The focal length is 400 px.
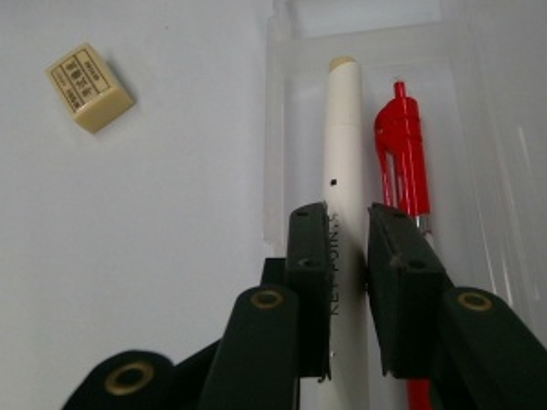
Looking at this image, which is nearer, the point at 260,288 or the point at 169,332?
the point at 260,288

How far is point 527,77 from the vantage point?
0.460ft

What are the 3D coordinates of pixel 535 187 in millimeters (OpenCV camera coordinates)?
(88, -6, 126)

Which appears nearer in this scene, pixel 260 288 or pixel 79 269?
pixel 260 288

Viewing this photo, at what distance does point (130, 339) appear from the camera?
14.2 centimetres

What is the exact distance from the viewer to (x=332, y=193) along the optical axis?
94mm

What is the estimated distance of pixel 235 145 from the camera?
0.159 m

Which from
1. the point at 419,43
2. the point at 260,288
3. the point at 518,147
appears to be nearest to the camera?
the point at 260,288

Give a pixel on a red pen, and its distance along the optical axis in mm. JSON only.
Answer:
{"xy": [399, 147], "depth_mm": 131}

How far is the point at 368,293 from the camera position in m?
0.088

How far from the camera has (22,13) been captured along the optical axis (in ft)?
0.704

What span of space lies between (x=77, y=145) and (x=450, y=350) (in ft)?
0.553

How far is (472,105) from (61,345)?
17.3 centimetres

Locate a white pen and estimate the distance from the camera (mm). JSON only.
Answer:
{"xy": [343, 143], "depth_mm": 98}

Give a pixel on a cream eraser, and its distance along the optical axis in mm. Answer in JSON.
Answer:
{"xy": [90, 86], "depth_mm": 169}

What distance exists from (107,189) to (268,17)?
101 mm

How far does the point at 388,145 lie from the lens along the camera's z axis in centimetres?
13.4

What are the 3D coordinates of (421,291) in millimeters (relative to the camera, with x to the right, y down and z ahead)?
(26, 15, 67)

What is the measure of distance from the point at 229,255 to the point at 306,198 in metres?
0.034

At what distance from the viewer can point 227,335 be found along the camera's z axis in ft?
0.197

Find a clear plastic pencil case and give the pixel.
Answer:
[505, 125]
